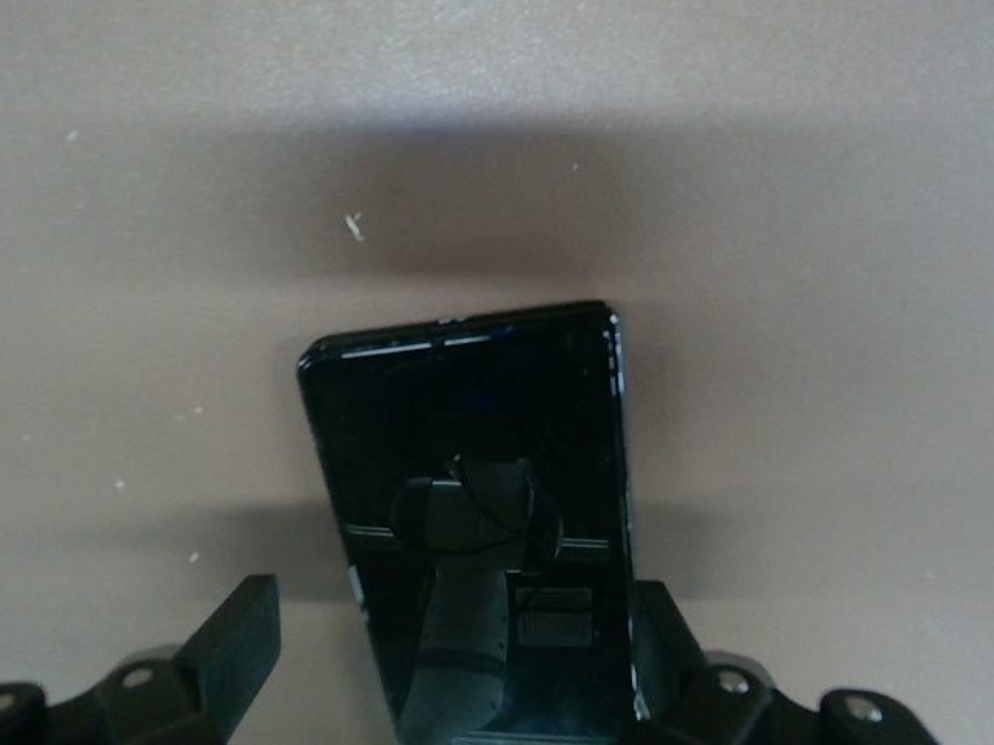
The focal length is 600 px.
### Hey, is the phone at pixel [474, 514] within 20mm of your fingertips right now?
No

